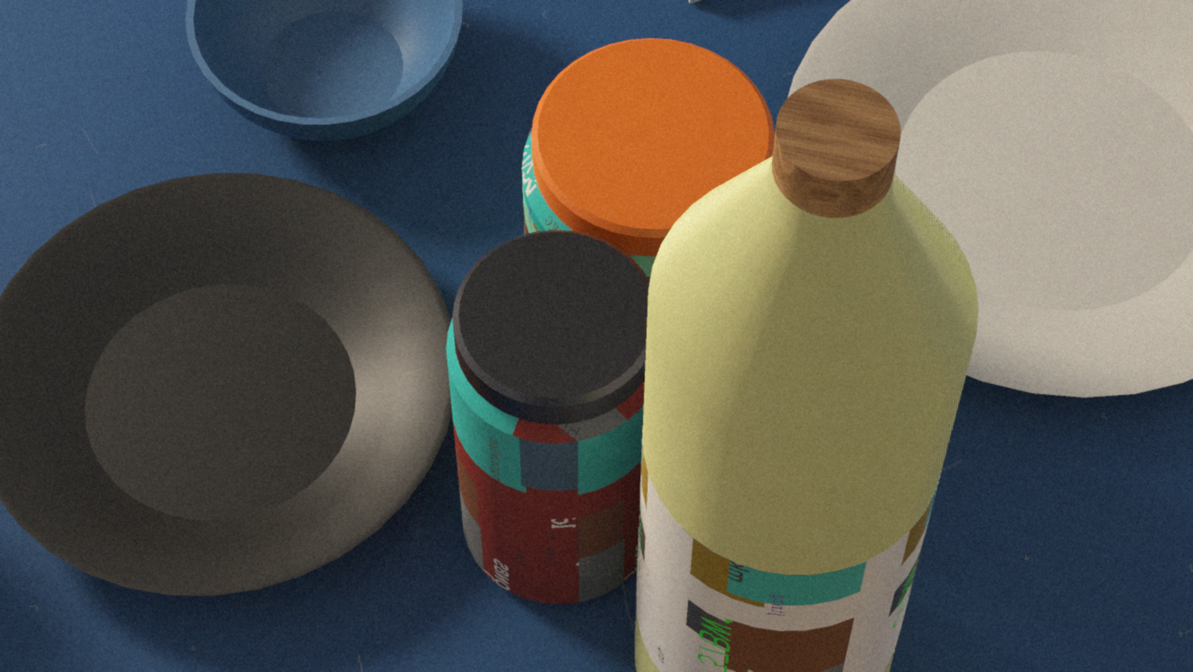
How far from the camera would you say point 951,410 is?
2.228 ft

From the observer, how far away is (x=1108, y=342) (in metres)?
0.924

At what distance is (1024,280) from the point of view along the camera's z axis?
946mm

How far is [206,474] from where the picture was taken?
90.3 centimetres

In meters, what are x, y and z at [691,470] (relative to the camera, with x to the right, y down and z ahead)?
(0.026, 0.037, 0.692)

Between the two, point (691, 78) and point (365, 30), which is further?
point (365, 30)

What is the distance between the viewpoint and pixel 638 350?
768 millimetres

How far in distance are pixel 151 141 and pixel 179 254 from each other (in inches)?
2.42

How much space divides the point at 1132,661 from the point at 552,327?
25.0cm

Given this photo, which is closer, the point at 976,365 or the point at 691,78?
the point at 691,78

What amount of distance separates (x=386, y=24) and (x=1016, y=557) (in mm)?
327

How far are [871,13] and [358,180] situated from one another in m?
0.212

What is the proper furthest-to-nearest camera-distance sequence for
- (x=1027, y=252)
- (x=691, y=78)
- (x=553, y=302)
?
(x=1027, y=252), (x=691, y=78), (x=553, y=302)

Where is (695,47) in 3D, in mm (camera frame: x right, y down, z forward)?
(33, -96, 842)

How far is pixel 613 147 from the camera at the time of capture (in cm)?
82.1

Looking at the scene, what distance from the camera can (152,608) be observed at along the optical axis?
88.1 centimetres

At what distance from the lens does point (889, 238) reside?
2.055ft
